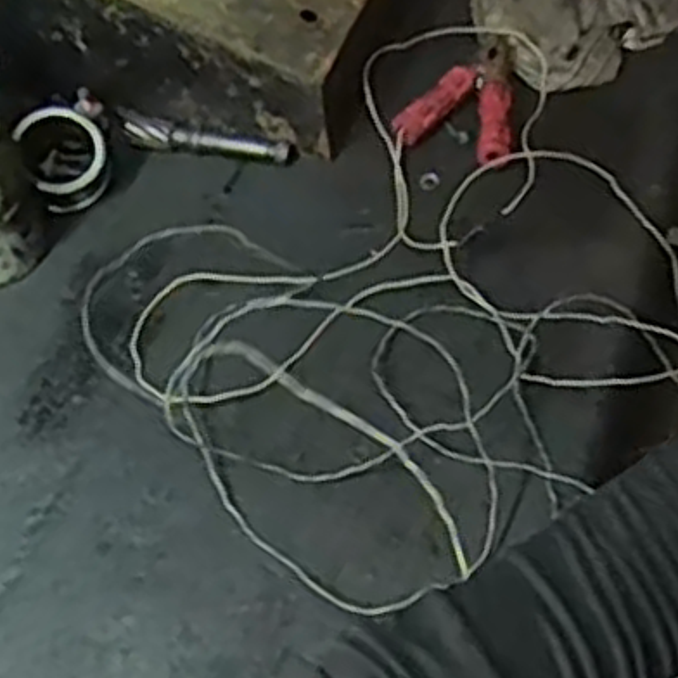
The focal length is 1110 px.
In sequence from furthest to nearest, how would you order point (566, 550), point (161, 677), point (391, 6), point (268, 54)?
point (391, 6), point (268, 54), point (161, 677), point (566, 550)

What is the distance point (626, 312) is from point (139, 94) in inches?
14.87

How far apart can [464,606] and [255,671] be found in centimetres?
27.9

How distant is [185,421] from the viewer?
65.4cm

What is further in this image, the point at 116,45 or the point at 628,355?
the point at 116,45

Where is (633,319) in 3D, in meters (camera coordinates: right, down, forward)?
(0.184, -0.012, 0.685)

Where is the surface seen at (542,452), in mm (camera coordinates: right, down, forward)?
(119, 66, 639)

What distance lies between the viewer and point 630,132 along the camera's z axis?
806 mm

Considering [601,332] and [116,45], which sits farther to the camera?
[116,45]

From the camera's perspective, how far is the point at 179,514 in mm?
632

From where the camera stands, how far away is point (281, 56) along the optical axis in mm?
730

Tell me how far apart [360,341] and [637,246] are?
198 mm

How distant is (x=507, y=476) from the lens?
63.0 centimetres

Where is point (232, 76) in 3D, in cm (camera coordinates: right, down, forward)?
(-7.1, -17.6, 75.5)

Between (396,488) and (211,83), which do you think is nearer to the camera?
(396,488)

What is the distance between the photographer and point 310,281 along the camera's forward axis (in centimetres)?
69.9

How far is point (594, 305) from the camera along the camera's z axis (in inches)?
27.03

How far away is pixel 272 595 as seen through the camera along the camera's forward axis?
605mm

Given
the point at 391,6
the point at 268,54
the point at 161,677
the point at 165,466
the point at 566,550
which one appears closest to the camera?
the point at 566,550

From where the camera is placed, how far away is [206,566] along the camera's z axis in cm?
61.6

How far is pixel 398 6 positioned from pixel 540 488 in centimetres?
38.6

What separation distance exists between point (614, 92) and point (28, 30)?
0.42 metres

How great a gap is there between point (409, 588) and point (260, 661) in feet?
0.29
